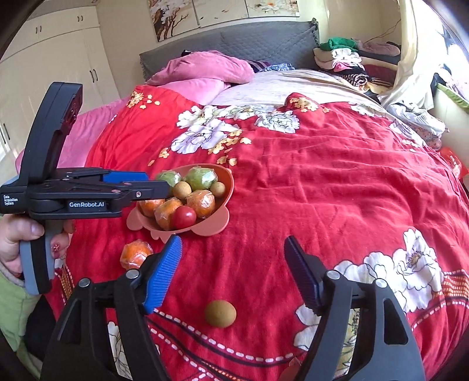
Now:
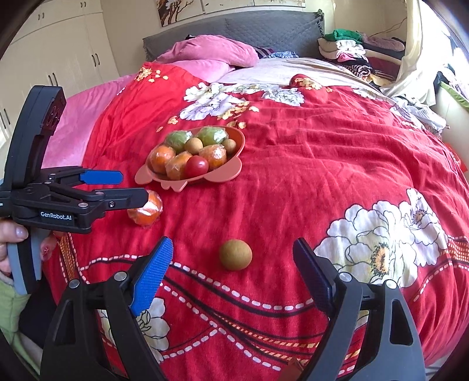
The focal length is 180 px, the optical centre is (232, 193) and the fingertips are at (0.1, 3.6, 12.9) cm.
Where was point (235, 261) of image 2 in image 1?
[219, 320]
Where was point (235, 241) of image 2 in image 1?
[220, 301]
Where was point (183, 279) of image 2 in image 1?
[175, 329]
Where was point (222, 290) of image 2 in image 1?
[209, 343]
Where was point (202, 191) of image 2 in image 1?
[190, 244]
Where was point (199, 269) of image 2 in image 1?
[188, 322]
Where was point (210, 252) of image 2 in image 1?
[197, 308]
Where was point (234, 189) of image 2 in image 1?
[221, 245]
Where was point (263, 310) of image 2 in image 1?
[246, 360]
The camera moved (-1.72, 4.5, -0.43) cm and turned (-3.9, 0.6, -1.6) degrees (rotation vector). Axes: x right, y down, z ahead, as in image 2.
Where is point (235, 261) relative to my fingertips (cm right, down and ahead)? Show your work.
Same point in image 1: (219, 320)
Lens distortion: too large to triangulate
Estimated depth ≈ 13.3 cm
Right of the camera ≈ 0.2 cm
Down from the camera ≈ 5.3 cm
Offset = (right, down, depth) - fingertips = (0.2, 5.3, 13.3) - (0.1, 3.6, 12.9) = (0.1, 1.7, 0.4) cm
If I closed now, would that point be between the fingertips? maybe
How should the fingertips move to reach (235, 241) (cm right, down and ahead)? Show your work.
Same point in image 1: (220, 301)
Lens distortion: too large to triangulate
Estimated depth ≈ 14.4 cm
Right of the camera = (x - centre x) · depth / focal length = (235 - 232) · 14.4 / 180 = 0.2 cm
Down from the camera = (y - centre y) · depth / focal length = (241 - 193) · 14.4 / 180 = 3.8 cm
Offset = (right, down, depth) - fingertips = (0.2, 3.8, 14.4) - (0.1, 3.6, 12.9) = (0.1, 0.2, 1.5) cm
If I closed now, would that point be between the fingertips? maybe
